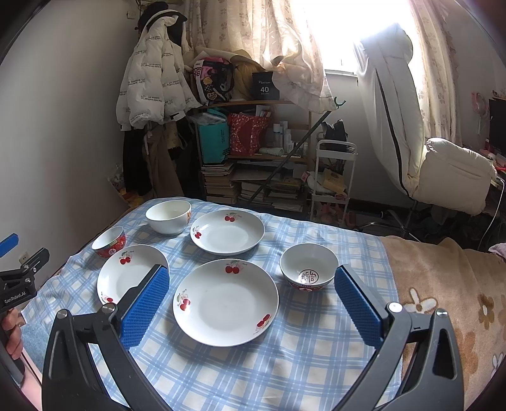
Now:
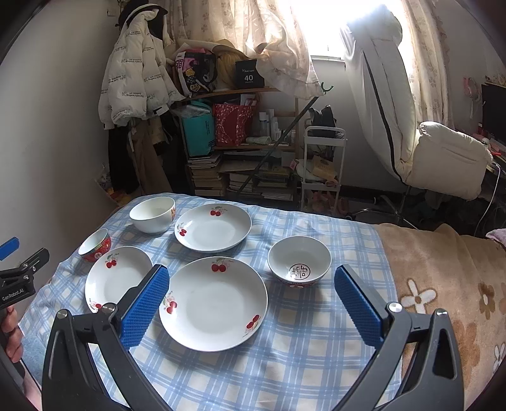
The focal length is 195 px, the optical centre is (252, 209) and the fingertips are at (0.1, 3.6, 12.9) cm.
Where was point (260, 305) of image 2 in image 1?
[271, 306]
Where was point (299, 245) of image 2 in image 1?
[309, 252]
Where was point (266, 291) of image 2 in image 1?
[277, 293]
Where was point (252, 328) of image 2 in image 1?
[262, 326]
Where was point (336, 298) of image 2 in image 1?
[341, 301]
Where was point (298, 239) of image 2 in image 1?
[309, 246]
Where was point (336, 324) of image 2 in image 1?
[341, 327]
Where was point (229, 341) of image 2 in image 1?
[239, 338]
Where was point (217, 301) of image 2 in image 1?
[229, 301]
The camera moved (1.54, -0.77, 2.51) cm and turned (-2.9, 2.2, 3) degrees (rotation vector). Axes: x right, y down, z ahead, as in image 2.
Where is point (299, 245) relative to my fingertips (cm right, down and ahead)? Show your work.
Same point in image 1: (309, 252)
Lens distortion: small
With the camera's turn undone = (309, 252) rotated by (2.9, -2.2, -3) degrees = (302, 239)
Parallax in y = 239 - 245 = -6 px, too small to triangulate
Depth: about 37.6 cm
Right of the camera: about 9.4 cm
Down from the camera: about 7.1 cm
Offset = (right, down, depth) - fingertips = (9.4, 7.1, 37.6) - (0.1, 3.6, 12.9) = (9.3, 3.5, 24.7) cm
If I closed now, would that point be between the fingertips? no
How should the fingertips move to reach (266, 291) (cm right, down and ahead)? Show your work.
Same point in image 1: (277, 293)
Lens distortion: small
With the camera's turn undone = (277, 293) rotated by (2.9, -2.2, -3) degrees = (273, 280)
Parallax in y = 280 - 291 = -11 px
Pixels from centre = 280 - 209 = 71 px
Depth = (focal length * move down - pixels from centre * move ahead) / parallax = (195 * (-0.77) - 71 * 2.51) / (-11) = (-150.15 - 178.21) / (-11) = -328.36 / (-11) = 29.9 cm
Right of the camera: about 2.3 cm
Down from the camera: about 13.4 cm
Offset = (right, down, depth) - fingertips = (2.3, 13.4, 29.9) - (0.1, 3.6, 12.9) = (2.2, 9.8, 17.0) cm
If I closed now, would that point be between the fingertips? no
